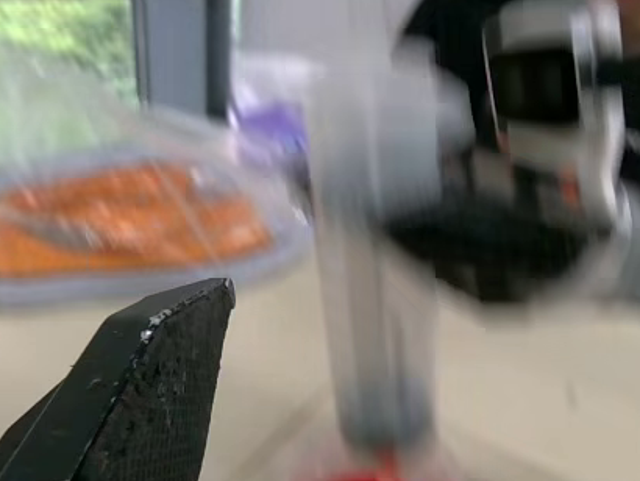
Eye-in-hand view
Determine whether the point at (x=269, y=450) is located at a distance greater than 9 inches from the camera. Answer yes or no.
Yes
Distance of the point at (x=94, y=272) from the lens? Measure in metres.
0.466 metres
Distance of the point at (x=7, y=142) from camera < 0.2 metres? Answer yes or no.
No
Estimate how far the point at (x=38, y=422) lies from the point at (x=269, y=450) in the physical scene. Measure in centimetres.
31.1 centimetres
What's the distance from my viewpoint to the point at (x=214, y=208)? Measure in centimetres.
51.6 centimetres
